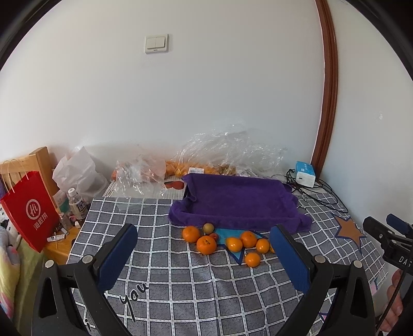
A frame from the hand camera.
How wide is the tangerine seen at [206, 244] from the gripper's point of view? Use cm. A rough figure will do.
roughly 4 centimeters
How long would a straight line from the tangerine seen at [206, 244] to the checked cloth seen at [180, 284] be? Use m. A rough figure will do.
roughly 0.10 meters
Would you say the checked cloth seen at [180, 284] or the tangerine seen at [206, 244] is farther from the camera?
the tangerine
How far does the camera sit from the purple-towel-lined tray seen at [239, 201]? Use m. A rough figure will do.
roughly 0.47 meters
